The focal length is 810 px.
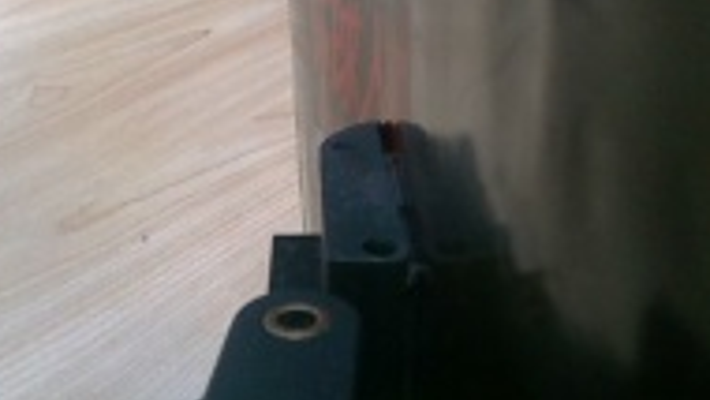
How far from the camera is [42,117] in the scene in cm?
32.2

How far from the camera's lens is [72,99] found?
0.335m

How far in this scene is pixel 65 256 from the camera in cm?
28.6

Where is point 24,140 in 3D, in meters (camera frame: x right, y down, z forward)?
(-0.130, -0.024, 0.311)

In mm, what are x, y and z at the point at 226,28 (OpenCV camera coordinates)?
(-67, -89, 413)

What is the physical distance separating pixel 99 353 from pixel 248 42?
0.651ft

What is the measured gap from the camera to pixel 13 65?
33.2 cm

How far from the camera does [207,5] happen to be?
41.8cm

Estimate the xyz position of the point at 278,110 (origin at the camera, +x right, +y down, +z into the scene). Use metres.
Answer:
(-0.038, -0.044, 0.389)

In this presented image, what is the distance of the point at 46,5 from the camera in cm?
36.4

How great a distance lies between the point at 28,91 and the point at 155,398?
0.142 m

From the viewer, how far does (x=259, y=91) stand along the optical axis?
0.393 metres

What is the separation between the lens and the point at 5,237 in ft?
0.918

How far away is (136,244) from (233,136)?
8.1 centimetres

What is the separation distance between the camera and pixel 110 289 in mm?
286
